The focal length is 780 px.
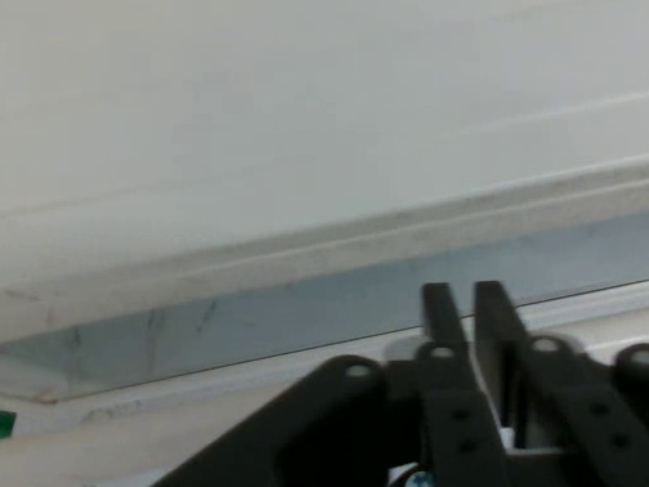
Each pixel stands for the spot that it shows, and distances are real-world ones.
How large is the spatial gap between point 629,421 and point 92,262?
163 mm

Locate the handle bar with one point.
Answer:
(92,464)

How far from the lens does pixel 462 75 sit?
238mm

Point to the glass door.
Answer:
(309, 313)

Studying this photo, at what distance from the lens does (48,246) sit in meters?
0.231

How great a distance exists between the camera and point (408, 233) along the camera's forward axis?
244mm

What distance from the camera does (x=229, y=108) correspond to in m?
0.235

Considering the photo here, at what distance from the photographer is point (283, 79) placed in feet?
0.772

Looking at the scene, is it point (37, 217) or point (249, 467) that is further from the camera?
point (37, 217)

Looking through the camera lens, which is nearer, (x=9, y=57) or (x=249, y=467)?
(x=249, y=467)

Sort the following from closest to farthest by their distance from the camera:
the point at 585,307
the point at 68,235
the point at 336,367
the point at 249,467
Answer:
the point at 249,467
the point at 336,367
the point at 68,235
the point at 585,307

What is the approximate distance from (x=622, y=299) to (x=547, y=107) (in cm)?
29.7

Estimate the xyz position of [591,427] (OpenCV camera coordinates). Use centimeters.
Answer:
(3.9, 2.7, 11.4)

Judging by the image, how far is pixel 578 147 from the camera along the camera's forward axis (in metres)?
0.239

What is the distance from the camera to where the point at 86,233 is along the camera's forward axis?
0.758 ft

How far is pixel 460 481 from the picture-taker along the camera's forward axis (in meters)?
0.105

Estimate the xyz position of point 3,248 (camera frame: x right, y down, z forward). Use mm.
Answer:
(-94, 1, 232)

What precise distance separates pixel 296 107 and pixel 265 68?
0.015m
